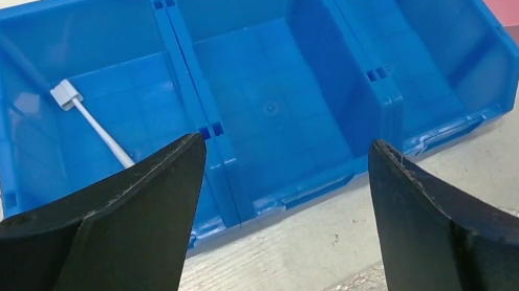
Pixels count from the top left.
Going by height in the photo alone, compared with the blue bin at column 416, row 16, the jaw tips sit lower.
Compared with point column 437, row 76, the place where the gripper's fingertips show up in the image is lower.
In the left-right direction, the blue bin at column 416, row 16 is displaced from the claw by 5.8 in right.
